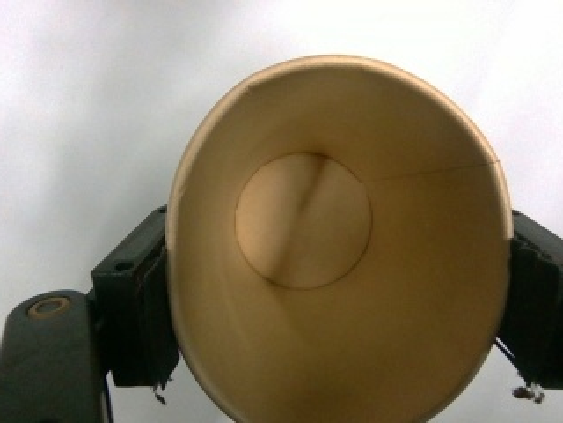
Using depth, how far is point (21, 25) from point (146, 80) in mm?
54 millimeters
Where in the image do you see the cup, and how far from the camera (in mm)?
(338, 238), 144 millimeters
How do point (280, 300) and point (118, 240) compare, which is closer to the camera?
Point (280, 300), I think.
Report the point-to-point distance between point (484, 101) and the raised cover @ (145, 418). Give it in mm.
This photo doesn't show any raised cover.
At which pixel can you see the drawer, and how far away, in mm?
I'd need a view that shows the drawer, and this one doesn't.
